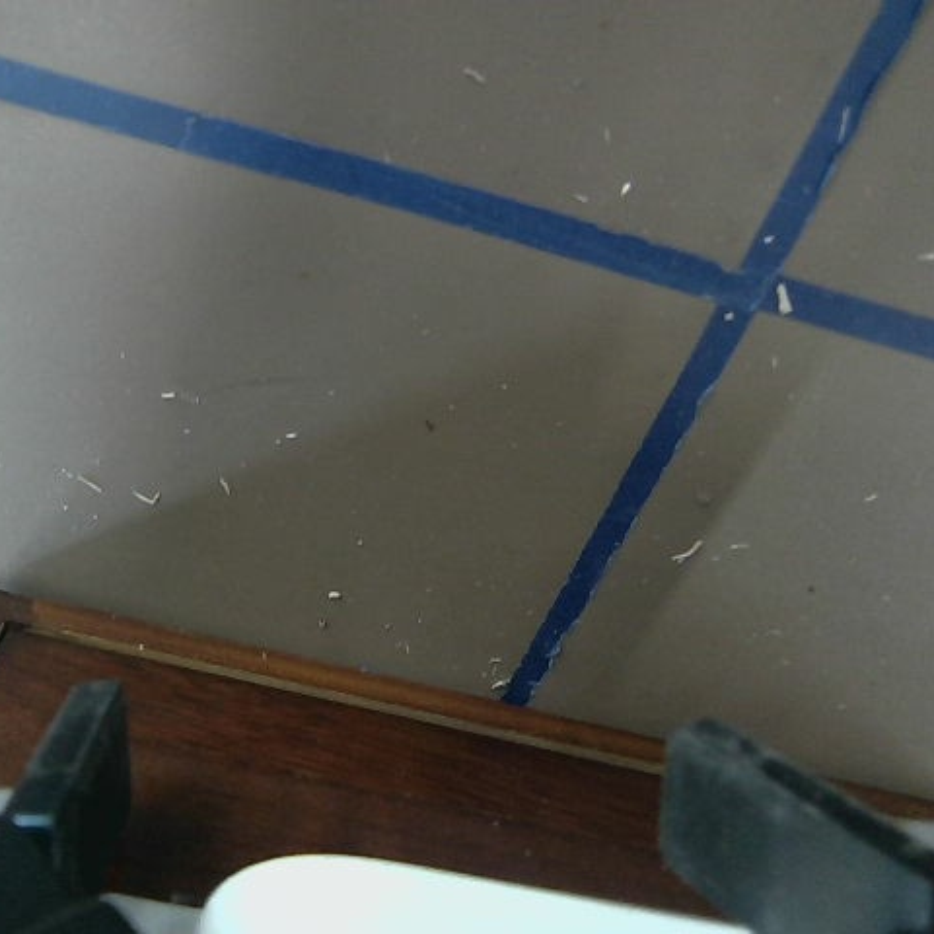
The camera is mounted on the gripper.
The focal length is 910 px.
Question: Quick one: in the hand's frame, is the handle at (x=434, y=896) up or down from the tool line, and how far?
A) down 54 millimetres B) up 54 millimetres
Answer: A

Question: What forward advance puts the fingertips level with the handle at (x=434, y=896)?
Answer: 16 millimetres

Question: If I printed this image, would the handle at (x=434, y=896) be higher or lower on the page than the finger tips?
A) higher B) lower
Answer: B

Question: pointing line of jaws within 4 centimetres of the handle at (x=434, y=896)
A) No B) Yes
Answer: A

